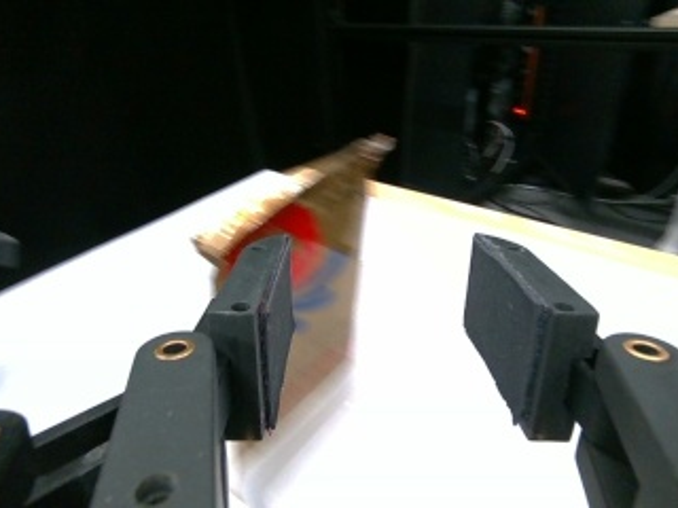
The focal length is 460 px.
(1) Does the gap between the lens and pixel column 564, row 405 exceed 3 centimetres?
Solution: Yep.
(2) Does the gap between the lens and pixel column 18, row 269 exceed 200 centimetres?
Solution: Nope.
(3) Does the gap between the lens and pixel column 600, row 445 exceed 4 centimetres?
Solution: Yep.
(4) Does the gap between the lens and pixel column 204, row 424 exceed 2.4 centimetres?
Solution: Yep.
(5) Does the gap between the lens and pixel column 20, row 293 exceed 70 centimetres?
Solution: Nope.
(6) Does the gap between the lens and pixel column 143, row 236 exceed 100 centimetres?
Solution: Nope.
